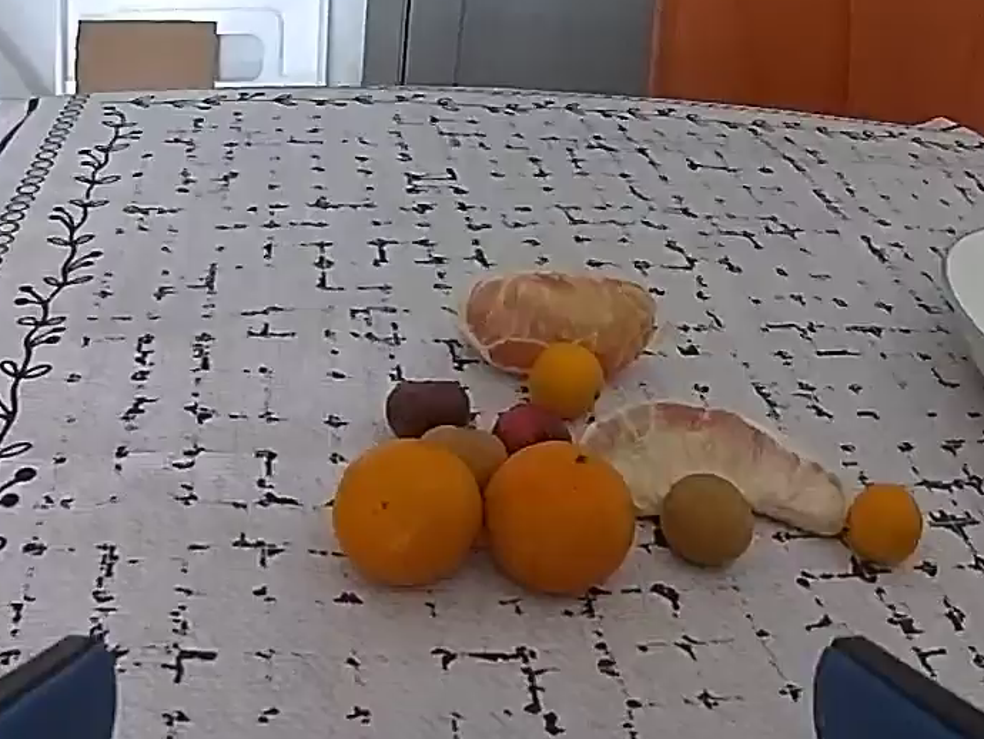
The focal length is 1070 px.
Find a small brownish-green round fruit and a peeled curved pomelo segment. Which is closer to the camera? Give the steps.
Small brownish-green round fruit: pixel (706, 521), depth ≈ 29.4 cm
Peeled curved pomelo segment: pixel (508, 314), depth ≈ 36.2 cm
Compare the depths: 29.4 < 36.2
Answer: small brownish-green round fruit
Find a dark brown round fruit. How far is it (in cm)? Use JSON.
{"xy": [421, 404], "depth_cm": 32.8}
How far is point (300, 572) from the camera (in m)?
0.282
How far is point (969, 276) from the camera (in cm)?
41.5
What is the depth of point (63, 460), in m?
0.310
